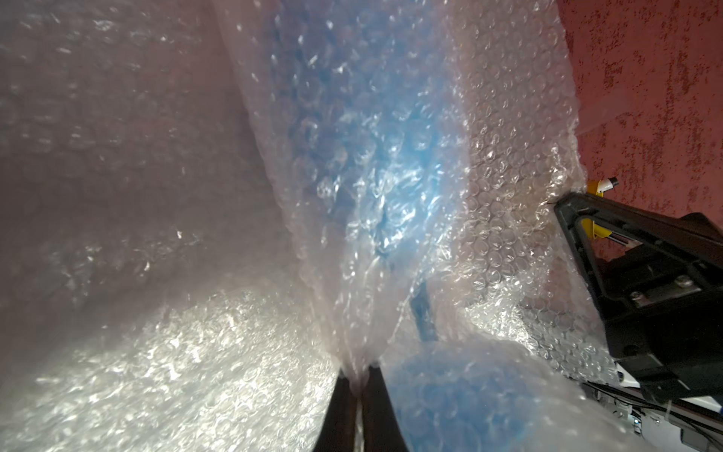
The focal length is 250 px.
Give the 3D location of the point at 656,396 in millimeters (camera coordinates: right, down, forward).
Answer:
(165, 89, 140)

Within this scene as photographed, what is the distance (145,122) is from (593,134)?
726 millimetres

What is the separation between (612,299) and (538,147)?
0.327 feet

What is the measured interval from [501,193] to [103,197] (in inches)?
8.15

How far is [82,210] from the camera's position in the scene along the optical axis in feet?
0.317

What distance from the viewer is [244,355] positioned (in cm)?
14.5

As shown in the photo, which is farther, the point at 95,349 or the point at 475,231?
the point at 475,231

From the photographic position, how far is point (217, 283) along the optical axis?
0.131m

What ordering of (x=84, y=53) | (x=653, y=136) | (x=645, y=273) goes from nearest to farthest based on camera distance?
(x=84, y=53) < (x=645, y=273) < (x=653, y=136)

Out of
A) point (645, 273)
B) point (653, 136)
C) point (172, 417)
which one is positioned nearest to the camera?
point (172, 417)

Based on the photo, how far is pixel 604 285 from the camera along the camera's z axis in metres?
0.161

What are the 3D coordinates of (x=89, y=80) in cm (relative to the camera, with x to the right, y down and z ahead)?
(-10.2, -5.1, 9.5)

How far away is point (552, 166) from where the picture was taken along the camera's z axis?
6.38 inches

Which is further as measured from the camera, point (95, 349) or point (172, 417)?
point (172, 417)

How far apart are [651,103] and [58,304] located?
780 mm

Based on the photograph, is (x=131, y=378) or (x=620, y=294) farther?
(x=620, y=294)

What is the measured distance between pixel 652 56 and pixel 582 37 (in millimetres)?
119

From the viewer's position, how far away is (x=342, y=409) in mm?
68

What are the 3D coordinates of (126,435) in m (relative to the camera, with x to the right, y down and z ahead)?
(-0.103, 0.088, 0.112)

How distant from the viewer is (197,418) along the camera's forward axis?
0.132 m

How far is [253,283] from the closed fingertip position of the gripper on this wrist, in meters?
0.079

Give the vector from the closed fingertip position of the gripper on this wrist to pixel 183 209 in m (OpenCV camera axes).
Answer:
(-0.082, -0.057, 0.023)

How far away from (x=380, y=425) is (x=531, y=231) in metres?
0.160

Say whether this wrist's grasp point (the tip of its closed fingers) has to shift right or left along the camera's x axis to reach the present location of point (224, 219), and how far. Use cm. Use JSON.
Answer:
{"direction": "left", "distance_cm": 6.9}

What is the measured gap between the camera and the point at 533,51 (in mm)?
154

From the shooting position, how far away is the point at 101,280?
10.2 centimetres

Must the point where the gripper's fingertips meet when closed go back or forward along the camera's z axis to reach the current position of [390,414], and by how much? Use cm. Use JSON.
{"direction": "back", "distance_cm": 2.9}
